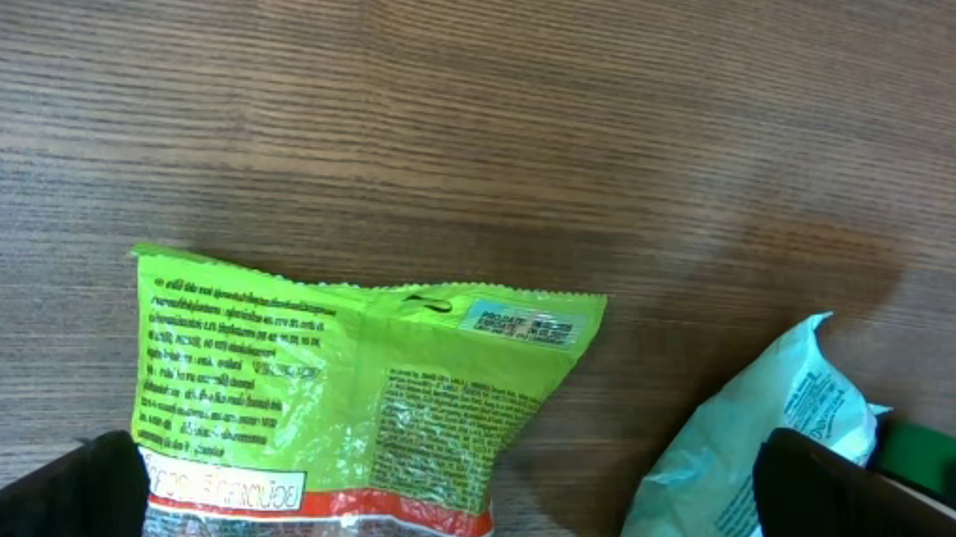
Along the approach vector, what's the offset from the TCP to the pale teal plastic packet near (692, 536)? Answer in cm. About 7.7 centimetres
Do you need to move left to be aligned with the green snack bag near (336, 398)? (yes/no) Yes
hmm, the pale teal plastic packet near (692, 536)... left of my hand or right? Right
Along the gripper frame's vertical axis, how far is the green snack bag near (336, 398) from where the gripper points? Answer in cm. Down: 4.6 centimetres
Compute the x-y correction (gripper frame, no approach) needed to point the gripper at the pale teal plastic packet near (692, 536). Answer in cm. Right: 8.5 centimetres, then down: 11.3 centimetres
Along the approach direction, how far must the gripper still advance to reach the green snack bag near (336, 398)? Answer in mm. About 71 millimetres
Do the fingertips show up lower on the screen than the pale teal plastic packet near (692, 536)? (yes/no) No
